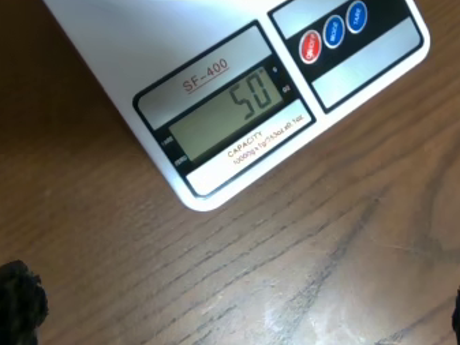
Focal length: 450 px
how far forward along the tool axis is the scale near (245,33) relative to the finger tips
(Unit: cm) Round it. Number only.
13
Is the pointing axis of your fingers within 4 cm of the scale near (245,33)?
Yes
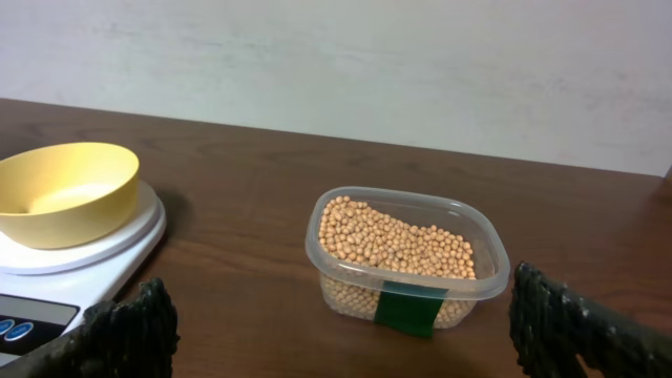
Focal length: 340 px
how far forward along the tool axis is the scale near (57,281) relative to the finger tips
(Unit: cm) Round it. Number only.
14
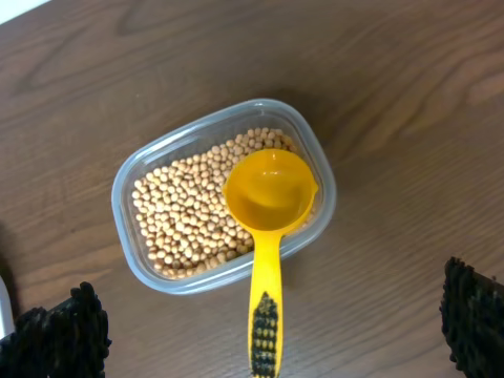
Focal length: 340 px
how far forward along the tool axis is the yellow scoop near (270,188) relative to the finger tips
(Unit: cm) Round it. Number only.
17
